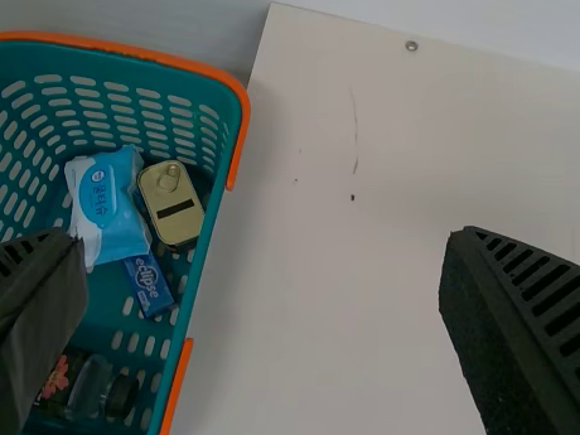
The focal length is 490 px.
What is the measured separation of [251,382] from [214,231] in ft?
0.452

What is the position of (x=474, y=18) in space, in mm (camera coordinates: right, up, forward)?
(205, 221, 532)

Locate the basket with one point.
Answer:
(172, 341)

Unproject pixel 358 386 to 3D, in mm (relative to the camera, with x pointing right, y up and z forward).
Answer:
(59, -143, 423)

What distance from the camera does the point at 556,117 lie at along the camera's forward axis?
547 millimetres

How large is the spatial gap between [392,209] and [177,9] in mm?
368

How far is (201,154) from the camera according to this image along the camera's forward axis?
58.3 centimetres

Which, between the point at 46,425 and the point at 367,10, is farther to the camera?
the point at 367,10

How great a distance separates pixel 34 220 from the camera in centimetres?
56.8

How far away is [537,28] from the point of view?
1.733ft

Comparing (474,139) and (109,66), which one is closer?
(109,66)

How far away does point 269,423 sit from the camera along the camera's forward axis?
406 millimetres

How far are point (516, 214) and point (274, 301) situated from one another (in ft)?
0.863

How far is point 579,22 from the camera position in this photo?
51.2 cm

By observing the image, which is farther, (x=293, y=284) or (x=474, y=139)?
(x=474, y=139)

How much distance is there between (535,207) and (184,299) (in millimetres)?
364

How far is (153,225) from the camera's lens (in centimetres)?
57.0

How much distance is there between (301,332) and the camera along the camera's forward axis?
43.4cm
